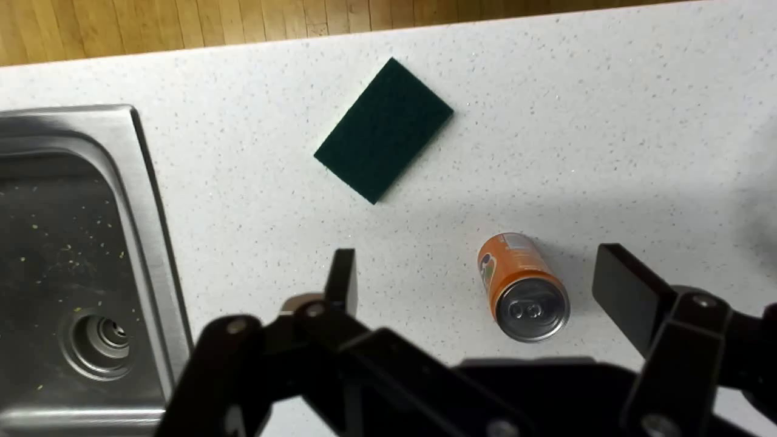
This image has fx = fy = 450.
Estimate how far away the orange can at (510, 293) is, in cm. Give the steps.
Physical size ≈ 5.3 cm
Endpoints: (490, 308), (548, 267)
Size in the image = sqrt((548 - 490)^2 + (308 - 267)^2) = 71 px
Distance from the camera = focal length * physical size / size in the image = 450 * 5.3 / 71 = 33.6 cm
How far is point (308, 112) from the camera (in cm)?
40.3
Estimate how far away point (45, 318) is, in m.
0.633
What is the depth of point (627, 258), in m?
0.145
